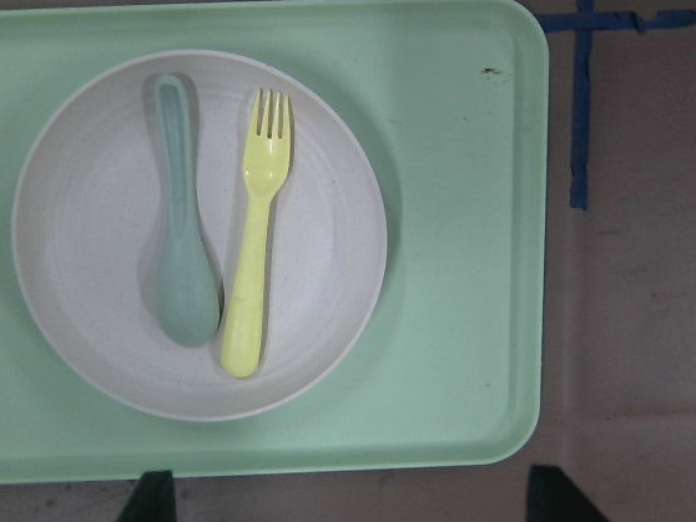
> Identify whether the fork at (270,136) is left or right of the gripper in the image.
left
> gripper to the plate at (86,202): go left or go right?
left
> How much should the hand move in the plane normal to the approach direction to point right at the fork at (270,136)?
0.032 metres to the left; 0.119 metres up
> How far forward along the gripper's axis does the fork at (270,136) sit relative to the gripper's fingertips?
0.170 metres
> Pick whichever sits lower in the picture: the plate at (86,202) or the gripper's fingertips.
the gripper's fingertips
